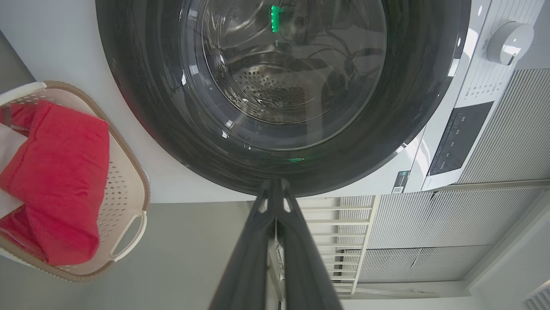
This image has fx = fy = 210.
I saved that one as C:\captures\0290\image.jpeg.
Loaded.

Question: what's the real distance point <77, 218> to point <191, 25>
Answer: 33.5 centimetres

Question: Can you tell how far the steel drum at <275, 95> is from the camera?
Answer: 38.6 centimetres

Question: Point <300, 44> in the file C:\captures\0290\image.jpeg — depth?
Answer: 33.5 centimetres

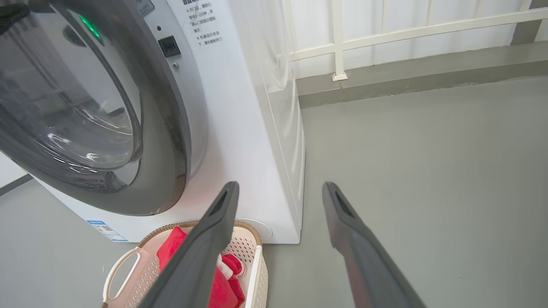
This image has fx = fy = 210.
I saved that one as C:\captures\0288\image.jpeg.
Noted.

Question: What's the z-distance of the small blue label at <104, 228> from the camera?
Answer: 58.7 centimetres

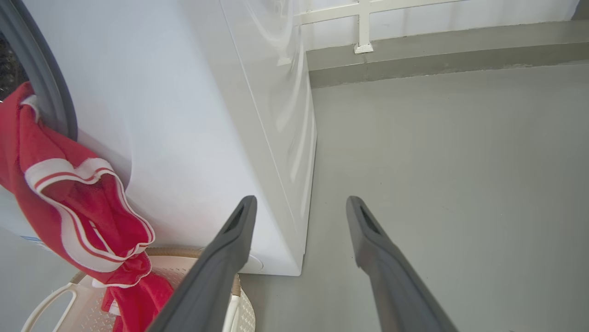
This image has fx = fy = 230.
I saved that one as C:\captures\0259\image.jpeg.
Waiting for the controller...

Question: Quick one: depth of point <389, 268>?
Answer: 6.3 centimetres

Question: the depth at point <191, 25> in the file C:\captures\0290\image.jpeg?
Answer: 31.7 centimetres

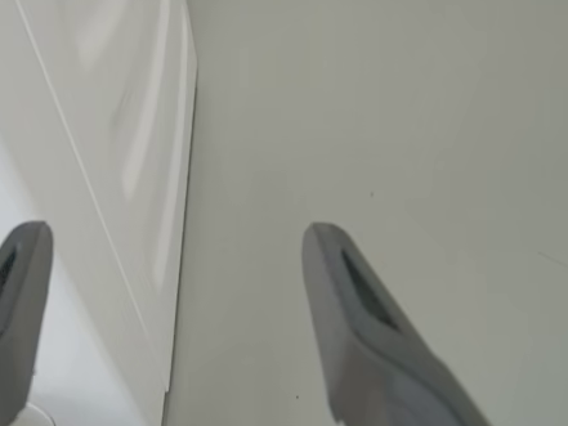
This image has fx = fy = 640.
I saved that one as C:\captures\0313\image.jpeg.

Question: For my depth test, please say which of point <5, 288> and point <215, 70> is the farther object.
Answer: Point <215, 70>

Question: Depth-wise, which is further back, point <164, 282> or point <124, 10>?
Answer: Point <164, 282>

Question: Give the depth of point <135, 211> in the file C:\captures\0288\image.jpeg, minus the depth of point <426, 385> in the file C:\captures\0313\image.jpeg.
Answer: 32.3 centimetres

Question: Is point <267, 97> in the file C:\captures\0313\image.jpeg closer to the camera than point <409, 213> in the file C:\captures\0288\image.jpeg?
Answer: Nope

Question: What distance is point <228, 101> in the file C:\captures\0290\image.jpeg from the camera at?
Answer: 39.3 centimetres

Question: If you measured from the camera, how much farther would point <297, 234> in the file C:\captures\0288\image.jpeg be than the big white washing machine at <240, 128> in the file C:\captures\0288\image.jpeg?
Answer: 15.5 centimetres

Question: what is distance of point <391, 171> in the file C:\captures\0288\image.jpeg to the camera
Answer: 60.9 centimetres

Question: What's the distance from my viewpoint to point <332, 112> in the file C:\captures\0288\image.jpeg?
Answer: 95.6 centimetres

